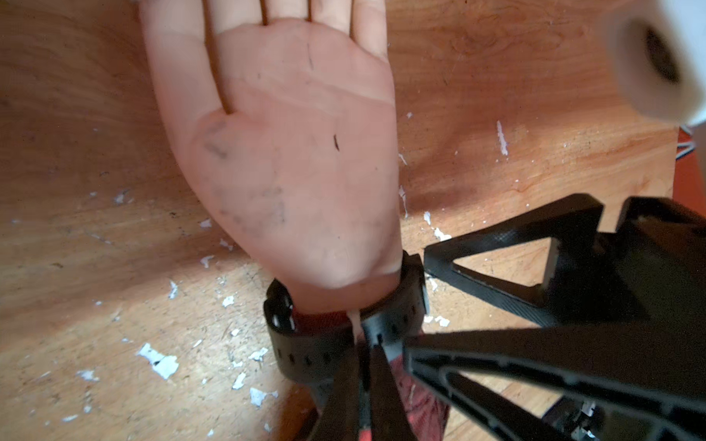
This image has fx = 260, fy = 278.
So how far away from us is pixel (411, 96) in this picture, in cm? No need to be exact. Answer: 16 cm
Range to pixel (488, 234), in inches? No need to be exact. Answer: 5 in
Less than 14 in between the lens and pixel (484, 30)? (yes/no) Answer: Yes
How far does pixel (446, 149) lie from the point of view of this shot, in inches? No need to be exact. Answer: 7 in
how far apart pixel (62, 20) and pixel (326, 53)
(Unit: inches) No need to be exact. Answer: 4 in
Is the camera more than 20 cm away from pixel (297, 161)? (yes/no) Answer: No
